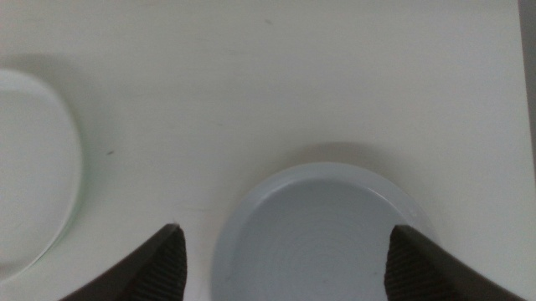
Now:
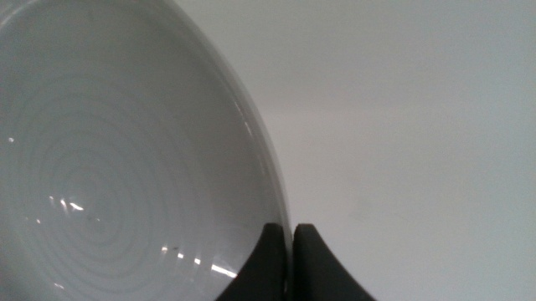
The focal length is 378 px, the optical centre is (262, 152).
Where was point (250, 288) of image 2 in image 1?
on the gripper
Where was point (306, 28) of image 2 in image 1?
[302, 60]
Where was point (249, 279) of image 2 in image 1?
on the gripper
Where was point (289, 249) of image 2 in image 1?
on the gripper
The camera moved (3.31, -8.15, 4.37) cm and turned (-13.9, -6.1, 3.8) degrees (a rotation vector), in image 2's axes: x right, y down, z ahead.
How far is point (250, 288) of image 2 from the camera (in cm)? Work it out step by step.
In image 1: it moves with the camera, so can't triangulate
Depth: about 7.9 cm
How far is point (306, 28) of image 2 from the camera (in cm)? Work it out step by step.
In image 1: (302, 60)
Lens distortion: small
Without the rotation = (302, 60) rotated by (13.9, 6.1, -3.8) degrees = (339, -52)
Shift in y = -52 - 28 = -80 px
Pixels from centre = -52 - 152 = -204 px
Depth = (focal length * move down - pixels from centre * move ahead) / shift = (378 * (-8.15) - (-204) * 4.37) / (-80) = (-3080.7 - (-891.48)) / (-80) = -2189.22 / (-80) = 27.4 cm
